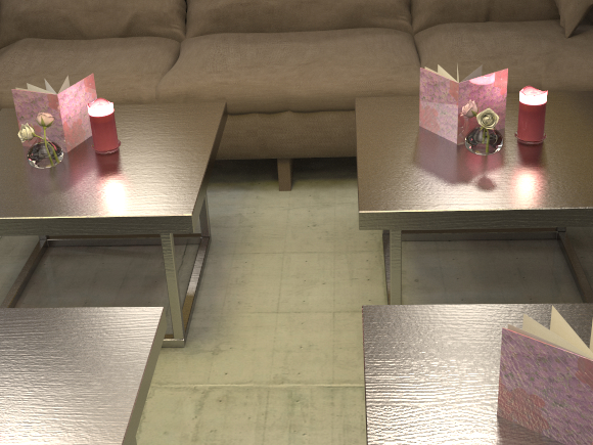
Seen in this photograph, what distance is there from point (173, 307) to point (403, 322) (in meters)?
0.76

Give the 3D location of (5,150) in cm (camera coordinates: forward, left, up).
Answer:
(231, 75, 18)

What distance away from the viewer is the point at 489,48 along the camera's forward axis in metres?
2.83

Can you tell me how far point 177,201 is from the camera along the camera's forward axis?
2.02 meters

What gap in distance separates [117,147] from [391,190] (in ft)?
2.36

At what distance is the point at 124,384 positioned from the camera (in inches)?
58.2

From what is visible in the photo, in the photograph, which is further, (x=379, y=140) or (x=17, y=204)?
(x=379, y=140)

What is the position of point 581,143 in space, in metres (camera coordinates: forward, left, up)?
(2.19, -0.68, 0.19)

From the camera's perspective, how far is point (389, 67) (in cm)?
276

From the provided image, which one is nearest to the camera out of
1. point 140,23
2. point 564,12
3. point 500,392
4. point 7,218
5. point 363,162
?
point 500,392

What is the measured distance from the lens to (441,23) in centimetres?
308

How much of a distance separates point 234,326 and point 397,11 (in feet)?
4.40

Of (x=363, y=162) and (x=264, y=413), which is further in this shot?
(x=363, y=162)

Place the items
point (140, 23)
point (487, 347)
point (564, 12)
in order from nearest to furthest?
1. point (487, 347)
2. point (564, 12)
3. point (140, 23)

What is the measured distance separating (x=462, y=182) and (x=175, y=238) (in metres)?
0.97

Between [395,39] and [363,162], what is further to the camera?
[395,39]

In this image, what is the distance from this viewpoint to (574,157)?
6.97ft

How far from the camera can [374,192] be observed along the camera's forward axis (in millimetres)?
2014

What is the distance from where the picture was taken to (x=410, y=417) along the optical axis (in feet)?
4.54

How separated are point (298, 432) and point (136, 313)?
0.51 m

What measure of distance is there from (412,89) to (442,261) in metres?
0.53

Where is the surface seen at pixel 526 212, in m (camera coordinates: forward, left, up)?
(1.93, -0.48, 0.02)

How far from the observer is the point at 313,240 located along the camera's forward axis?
104 inches
